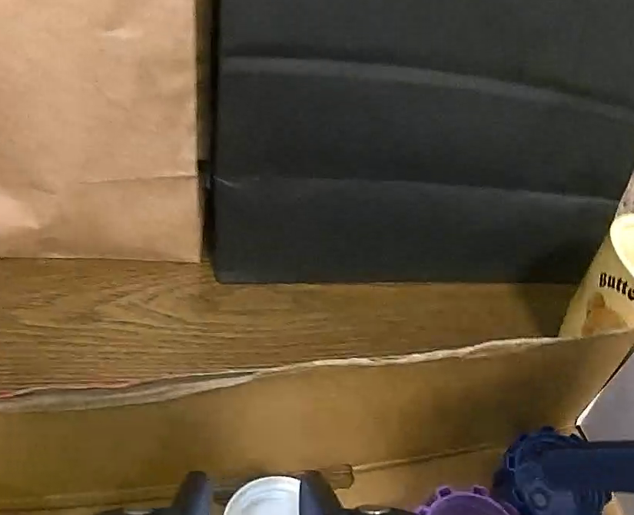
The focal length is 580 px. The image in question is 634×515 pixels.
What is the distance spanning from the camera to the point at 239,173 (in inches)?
11.35

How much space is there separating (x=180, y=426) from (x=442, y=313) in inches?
7.39

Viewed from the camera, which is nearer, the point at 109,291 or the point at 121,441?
the point at 121,441

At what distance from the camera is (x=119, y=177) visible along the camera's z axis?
11.74 inches

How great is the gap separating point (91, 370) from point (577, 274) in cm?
31.0

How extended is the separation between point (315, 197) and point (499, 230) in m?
0.116

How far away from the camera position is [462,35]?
0.864ft

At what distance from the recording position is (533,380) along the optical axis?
0.225m

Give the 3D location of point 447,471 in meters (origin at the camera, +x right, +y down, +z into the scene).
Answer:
(0.059, 0.092, 0.235)

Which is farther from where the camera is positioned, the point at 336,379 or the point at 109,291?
the point at 109,291

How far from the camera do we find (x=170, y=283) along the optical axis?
12.35 inches

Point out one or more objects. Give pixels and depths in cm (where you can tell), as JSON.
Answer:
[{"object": "black paper bag", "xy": [443, 61], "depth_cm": 27.0}, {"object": "purple cogged lid", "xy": [460, 514], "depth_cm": 19.8}, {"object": "dark blue cogged lid", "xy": [552, 493]}, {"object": "shallow cardboard box", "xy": [181, 437], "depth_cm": 19.0}, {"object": "brown paper bag", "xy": [28, 61], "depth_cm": 26.3}]

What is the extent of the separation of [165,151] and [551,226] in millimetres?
233

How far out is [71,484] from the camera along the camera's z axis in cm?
19.0

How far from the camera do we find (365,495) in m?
0.221

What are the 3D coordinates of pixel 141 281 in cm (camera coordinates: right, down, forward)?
(-9.8, 1.2, 31.2)

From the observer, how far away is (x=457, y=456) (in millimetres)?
242

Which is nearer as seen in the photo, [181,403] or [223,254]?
[181,403]
